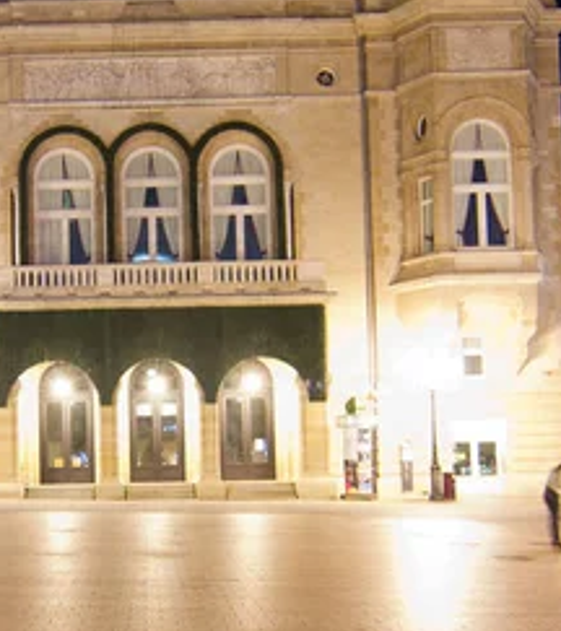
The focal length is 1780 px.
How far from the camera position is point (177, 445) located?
5674 centimetres

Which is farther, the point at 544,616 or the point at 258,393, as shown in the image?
the point at 258,393

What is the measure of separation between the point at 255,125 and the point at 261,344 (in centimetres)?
703

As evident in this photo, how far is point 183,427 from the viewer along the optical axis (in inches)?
2236

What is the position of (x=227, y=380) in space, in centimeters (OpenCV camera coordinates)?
(-167, 201, 5597)

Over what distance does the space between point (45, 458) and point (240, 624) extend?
3925cm

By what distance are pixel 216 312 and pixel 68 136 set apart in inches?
293

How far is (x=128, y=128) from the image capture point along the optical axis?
56.3 metres

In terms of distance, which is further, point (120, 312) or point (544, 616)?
point (120, 312)

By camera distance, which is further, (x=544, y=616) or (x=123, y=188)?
(x=123, y=188)

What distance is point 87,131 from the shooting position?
56221 mm

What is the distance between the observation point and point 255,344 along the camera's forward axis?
55031 millimetres

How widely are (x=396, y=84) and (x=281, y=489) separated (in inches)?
518

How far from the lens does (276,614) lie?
19.2m

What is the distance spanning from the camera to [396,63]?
2221 inches

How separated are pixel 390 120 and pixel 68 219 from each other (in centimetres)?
1070

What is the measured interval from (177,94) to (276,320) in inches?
311

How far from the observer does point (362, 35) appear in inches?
2220

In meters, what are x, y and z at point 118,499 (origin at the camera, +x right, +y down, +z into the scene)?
(-4.68, 5.30, 51.75)

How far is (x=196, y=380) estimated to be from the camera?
54.8 metres

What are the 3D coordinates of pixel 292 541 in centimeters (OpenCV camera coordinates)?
(18, 389, 3143)
